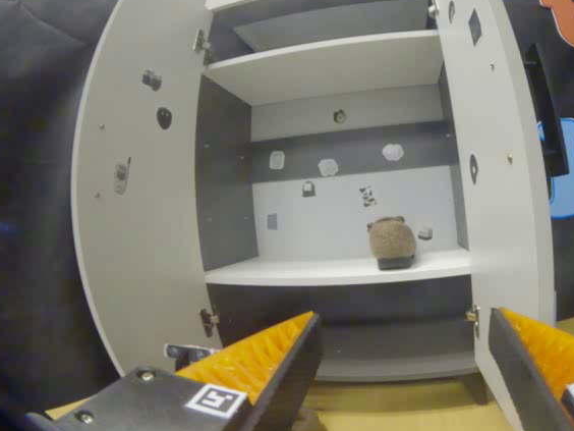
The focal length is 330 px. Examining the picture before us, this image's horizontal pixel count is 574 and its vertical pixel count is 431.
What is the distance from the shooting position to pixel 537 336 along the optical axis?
94 millimetres

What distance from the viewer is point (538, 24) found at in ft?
1.982

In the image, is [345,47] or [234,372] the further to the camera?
[345,47]

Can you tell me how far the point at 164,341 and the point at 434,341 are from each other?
0.529 metres

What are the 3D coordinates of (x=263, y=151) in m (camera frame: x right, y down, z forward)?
(-0.069, -0.190, 0.862)

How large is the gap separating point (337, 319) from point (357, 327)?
0.059m

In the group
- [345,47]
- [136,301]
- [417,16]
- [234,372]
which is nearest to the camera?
[234,372]

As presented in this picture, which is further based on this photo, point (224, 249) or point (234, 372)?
point (224, 249)

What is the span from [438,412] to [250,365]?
0.542 m

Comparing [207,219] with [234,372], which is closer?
[234,372]

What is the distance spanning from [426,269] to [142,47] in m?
0.601

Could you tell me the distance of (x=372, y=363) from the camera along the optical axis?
0.570 meters

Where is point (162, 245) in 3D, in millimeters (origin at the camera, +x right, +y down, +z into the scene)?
(-205, 56, 501)

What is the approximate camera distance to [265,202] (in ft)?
2.841

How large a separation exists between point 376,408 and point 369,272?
0.310 metres

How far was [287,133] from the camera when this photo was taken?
83.7cm

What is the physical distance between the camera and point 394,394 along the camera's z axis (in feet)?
1.769

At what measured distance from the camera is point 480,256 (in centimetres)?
36.5

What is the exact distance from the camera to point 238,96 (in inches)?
30.98

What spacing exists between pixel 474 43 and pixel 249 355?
0.373 meters

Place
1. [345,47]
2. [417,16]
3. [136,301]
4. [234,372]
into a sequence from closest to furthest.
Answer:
[234,372], [136,301], [345,47], [417,16]

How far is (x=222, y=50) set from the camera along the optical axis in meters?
0.667

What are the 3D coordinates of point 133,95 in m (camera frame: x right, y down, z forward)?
(-0.247, -0.184, 0.424)
